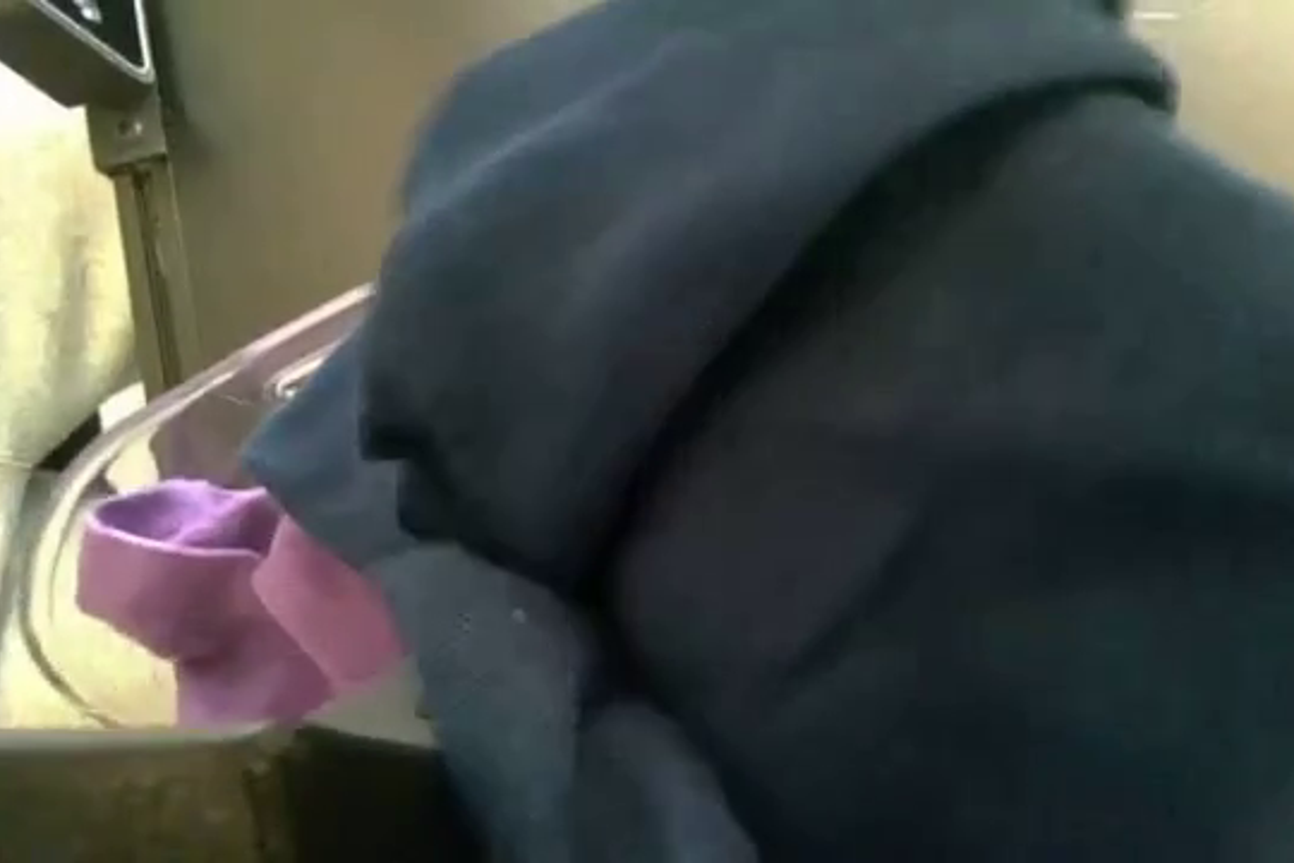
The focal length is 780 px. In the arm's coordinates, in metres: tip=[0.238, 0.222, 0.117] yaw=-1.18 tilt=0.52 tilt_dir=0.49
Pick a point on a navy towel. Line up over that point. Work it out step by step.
Navy towel: pixel (875, 432)
Where the gripper would land: (769, 568)
Error right in the image ≈ 0.008 m
Error up in the image ≈ 0.012 m
Image right, in the arm's axes = (cos(yaw), sin(yaw)) = (cos(-1.18), sin(-1.18)) = (0.381, -0.925)
Image up, in the arm's axes = (-sin(yaw), cos(yaw)) = (0.925, 0.381)
Move = error right × image right + error up × image up = 0.008 × (0.381, -0.925) + 0.012 × (0.925, 0.381) = (0.014, -0.003) m
New position = tip + move = (0.238, 0.222) + (0.014, -0.003) = (0.252, 0.219) m
Distance to move = √(0.014² + (-0.003)²) = 0.014 m
Lined up already (within 0.02 m)? 0.014 < 0.02, so yes
